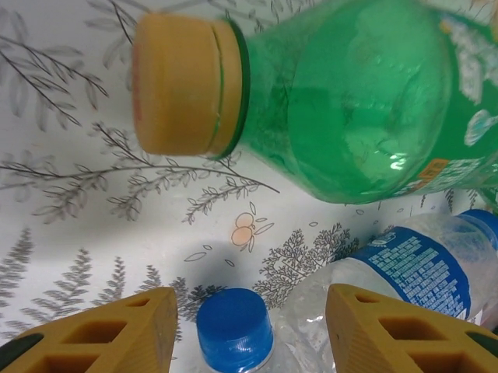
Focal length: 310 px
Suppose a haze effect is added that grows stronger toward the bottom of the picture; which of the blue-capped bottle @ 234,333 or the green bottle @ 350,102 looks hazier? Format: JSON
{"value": "the blue-capped bottle"}
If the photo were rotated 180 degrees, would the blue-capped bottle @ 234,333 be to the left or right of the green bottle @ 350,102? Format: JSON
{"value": "right"}
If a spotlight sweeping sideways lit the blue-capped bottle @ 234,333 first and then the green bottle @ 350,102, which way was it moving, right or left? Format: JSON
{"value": "right"}
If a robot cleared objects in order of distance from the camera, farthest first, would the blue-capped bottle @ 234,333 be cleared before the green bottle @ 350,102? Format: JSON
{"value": "yes"}
